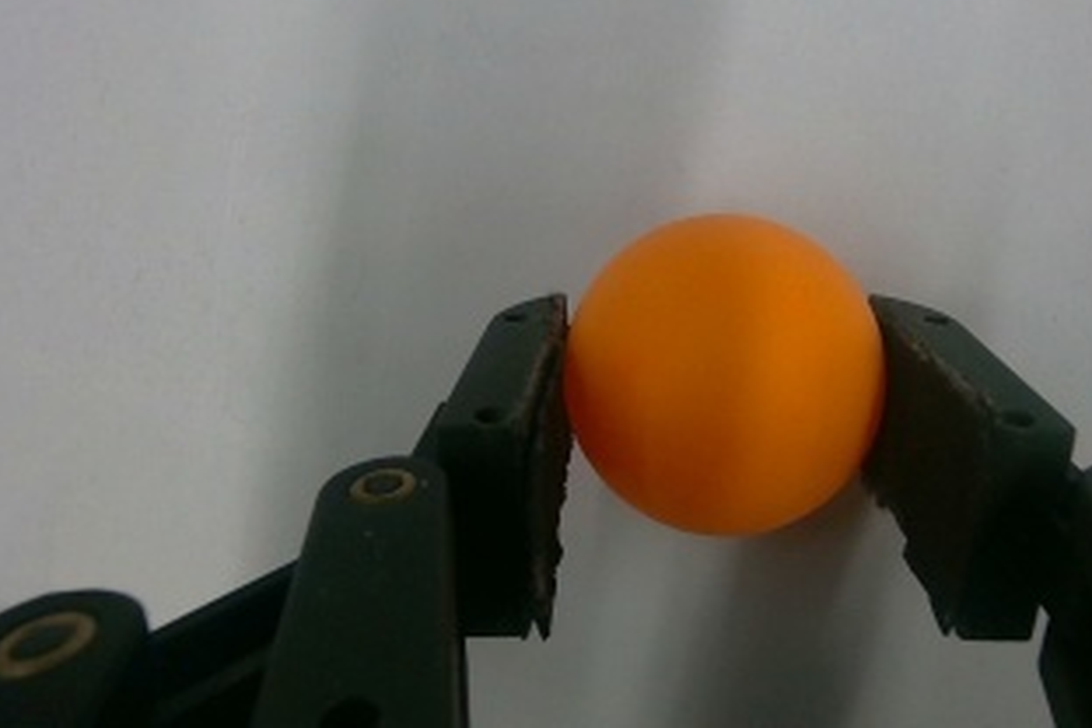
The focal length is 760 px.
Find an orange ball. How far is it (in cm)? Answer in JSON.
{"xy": [726, 348], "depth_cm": 7.1}
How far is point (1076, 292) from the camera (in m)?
0.105
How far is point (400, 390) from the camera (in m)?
0.129
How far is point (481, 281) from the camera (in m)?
0.124
